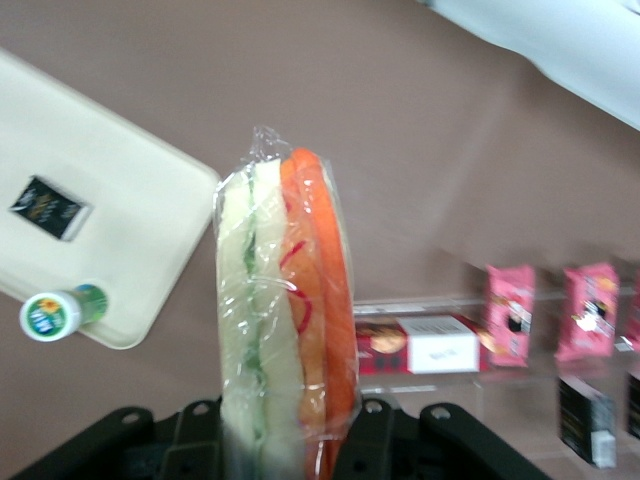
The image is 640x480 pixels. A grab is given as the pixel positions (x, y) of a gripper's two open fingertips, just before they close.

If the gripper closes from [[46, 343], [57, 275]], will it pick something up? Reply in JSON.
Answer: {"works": true}

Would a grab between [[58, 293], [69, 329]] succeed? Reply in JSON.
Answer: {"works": false, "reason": "too_narrow"}

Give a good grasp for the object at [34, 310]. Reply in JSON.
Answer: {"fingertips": [[53, 281], [74, 341]]}

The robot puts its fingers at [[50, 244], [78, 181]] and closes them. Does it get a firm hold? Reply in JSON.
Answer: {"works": true}

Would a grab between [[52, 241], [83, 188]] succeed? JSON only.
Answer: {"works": true}

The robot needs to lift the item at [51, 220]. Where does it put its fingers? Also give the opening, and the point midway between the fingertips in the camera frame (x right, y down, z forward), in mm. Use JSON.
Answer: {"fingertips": [[41, 233], [72, 183]], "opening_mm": 76, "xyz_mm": [-344, -41, 491]}

